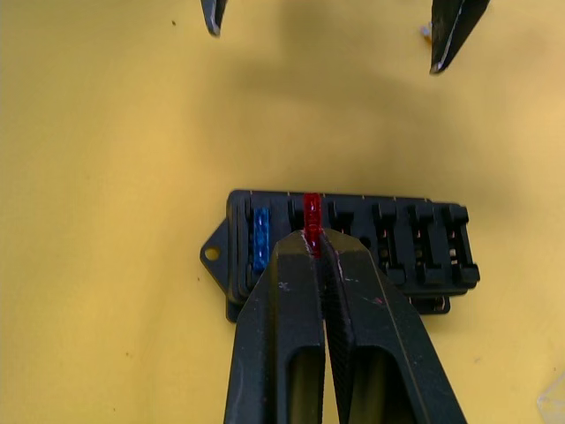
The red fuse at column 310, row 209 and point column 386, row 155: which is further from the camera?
Point column 386, row 155 is farther.
